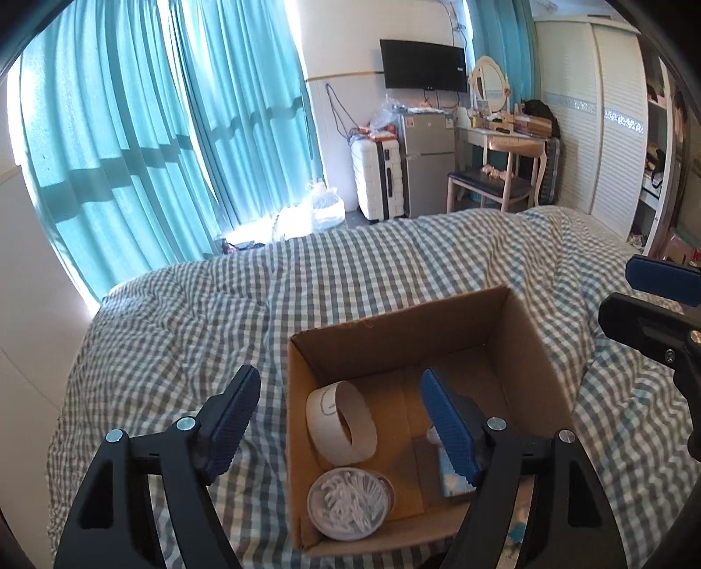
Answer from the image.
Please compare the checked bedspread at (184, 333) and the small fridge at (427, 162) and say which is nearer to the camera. checked bedspread
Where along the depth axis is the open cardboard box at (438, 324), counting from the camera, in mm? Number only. 251
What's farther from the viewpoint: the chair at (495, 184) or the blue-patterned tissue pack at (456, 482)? chair
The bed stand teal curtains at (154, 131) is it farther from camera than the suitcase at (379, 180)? Nope
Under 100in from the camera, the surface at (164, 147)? Yep
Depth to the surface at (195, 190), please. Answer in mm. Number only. 1550
